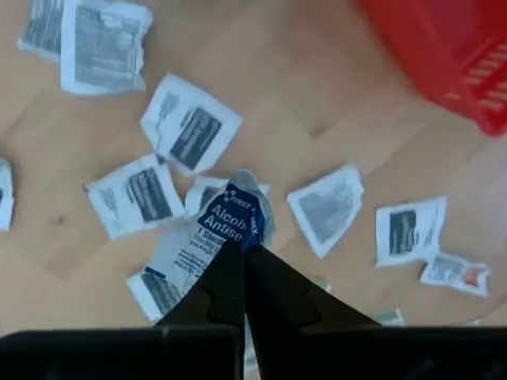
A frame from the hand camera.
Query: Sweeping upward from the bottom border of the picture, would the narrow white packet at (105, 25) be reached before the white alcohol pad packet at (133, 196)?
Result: No.
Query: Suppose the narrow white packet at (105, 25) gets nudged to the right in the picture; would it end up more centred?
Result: Yes.
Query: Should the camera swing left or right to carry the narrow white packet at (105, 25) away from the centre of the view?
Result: Right.
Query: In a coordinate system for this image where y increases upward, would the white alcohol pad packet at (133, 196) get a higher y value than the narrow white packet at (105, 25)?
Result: No.
